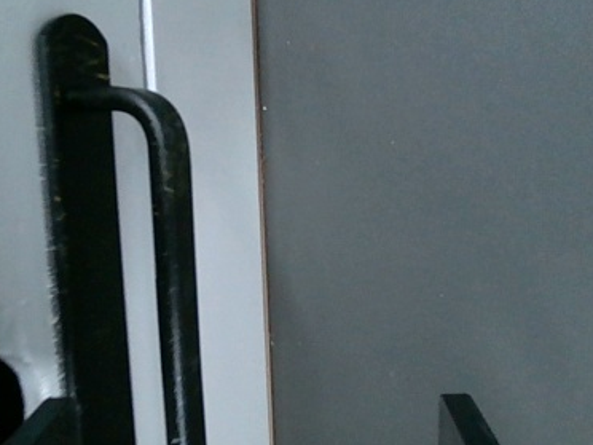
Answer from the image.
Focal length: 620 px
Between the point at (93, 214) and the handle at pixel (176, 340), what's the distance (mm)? 45
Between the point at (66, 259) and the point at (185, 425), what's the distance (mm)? 59
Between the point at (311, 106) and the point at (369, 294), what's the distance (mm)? 103
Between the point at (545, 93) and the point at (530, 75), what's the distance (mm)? 11
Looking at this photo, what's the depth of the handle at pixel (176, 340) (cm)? 17.7
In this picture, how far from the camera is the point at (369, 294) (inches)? 12.9
